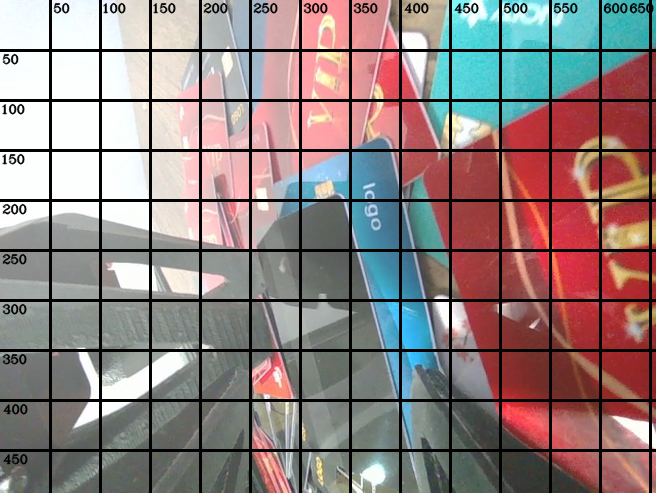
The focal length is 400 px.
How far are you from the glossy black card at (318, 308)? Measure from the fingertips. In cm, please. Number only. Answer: 3.7
